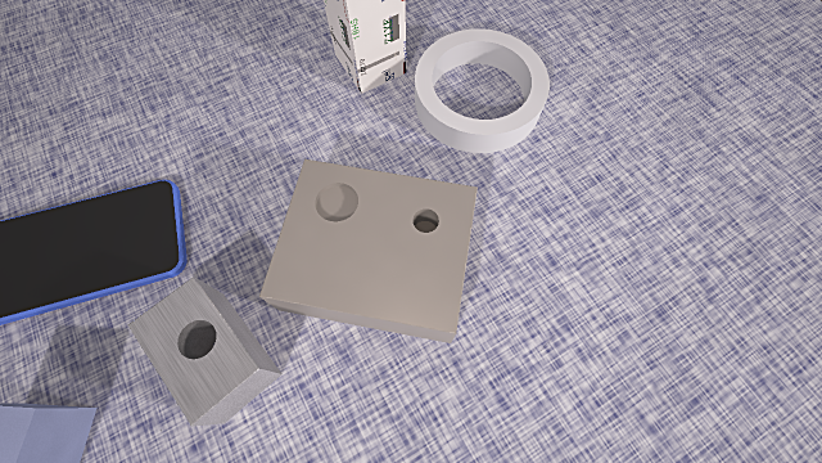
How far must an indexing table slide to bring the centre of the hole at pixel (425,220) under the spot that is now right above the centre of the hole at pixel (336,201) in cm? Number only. 5.8
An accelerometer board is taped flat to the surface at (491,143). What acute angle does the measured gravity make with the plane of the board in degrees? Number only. 0
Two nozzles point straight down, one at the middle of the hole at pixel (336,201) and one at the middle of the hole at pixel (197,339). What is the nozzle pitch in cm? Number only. 11.1
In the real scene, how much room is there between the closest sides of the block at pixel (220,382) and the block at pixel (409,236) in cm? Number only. 2.1
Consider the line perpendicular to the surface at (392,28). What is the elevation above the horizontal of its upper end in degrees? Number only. 0
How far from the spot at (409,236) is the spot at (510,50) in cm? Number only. 18.3
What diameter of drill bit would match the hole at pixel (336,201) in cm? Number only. 2.7
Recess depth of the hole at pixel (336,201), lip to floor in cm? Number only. 0.4
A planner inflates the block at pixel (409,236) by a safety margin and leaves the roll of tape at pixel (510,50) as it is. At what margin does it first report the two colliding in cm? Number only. 5.0
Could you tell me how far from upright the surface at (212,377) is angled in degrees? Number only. 90
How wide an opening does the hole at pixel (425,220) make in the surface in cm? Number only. 1.6
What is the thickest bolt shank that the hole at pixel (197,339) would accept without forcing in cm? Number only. 2.1
